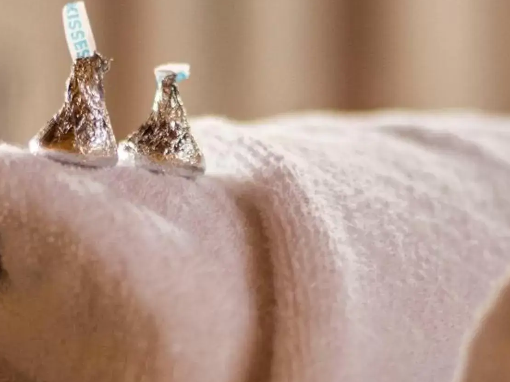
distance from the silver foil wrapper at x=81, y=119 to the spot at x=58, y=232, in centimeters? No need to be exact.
5 cm.
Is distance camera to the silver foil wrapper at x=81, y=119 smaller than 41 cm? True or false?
False.
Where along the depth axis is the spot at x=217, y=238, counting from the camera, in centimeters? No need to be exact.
53 cm.
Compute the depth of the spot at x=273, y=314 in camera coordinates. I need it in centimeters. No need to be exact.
52 cm.
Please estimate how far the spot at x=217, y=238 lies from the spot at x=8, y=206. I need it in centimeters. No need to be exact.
5 cm.
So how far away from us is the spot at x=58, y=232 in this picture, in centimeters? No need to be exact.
51 cm.
